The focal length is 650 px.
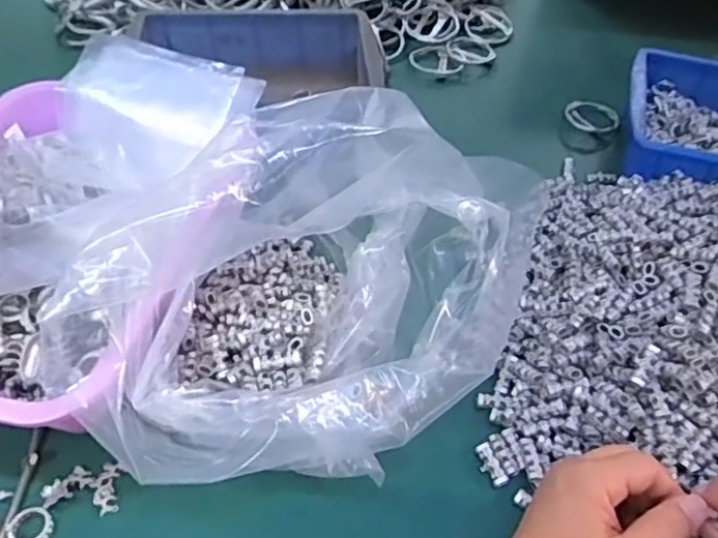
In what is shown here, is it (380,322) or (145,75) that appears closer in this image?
(380,322)

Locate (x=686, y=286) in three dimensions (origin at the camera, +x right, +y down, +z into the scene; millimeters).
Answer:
(235, 12, 446)

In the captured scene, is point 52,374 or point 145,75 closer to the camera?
point 52,374

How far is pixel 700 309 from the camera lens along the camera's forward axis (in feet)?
1.429

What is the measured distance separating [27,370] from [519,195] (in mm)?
415

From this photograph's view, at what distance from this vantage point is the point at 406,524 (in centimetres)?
42.0

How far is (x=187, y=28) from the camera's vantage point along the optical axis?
70.4cm

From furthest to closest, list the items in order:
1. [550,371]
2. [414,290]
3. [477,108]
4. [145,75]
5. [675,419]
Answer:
[477,108] > [145,75] > [414,290] > [550,371] > [675,419]

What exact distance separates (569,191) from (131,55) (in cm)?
41.4

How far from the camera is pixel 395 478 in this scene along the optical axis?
0.430 m

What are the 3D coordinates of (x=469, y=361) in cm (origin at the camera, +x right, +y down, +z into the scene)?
(8.4, 7.0, 48.2)

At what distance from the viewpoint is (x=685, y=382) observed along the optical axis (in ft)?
1.353

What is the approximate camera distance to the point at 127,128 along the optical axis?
22.39 inches

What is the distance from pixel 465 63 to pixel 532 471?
1.645 ft

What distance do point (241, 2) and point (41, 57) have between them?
234 millimetres

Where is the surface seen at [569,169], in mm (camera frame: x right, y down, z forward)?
(212, -101, 635)

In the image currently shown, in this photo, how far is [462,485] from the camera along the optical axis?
427mm

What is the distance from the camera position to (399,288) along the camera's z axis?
1.522 ft

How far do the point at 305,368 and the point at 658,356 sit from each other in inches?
9.28

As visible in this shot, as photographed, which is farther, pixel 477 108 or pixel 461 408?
pixel 477 108

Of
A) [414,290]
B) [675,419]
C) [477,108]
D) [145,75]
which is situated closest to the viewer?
[675,419]

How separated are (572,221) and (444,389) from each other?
226 mm

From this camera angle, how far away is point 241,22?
70.3cm
